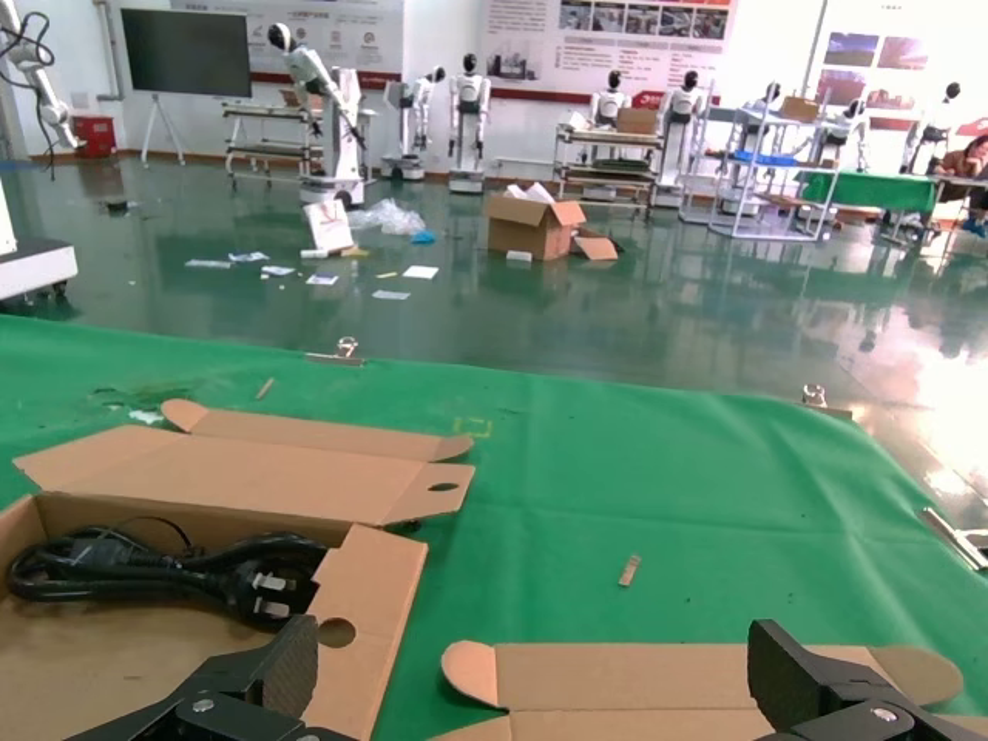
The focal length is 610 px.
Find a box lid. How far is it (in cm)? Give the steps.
Location: (244, 462)
Endpoints: (72, 441), (468, 483)
Span in pixels = sqrt((468 - 72)**2 + (483 - 441)**2) = 398 px
Actual span ~ 31.9 cm
Depth = focal length * actual span / span in pixels = 610 * 31.9 / 398 = 48.9 cm
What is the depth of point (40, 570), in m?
0.372
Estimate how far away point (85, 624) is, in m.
0.362
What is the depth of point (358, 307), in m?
3.104
